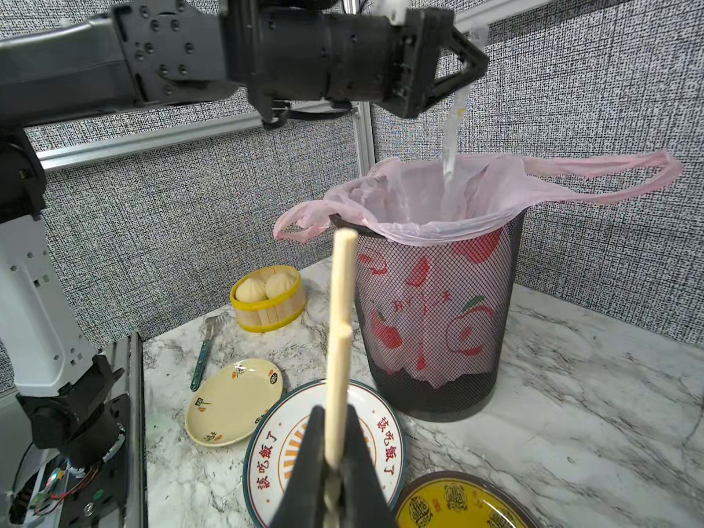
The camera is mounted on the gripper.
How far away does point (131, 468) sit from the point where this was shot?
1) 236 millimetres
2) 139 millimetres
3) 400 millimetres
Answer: 3
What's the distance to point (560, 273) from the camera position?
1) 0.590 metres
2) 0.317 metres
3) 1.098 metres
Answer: 1
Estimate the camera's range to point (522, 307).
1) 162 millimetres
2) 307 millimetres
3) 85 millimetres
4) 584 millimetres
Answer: 4
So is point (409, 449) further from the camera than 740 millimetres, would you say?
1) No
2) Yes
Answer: 1
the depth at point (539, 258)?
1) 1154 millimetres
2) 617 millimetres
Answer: 2
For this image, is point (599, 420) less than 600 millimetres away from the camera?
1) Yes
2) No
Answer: 1
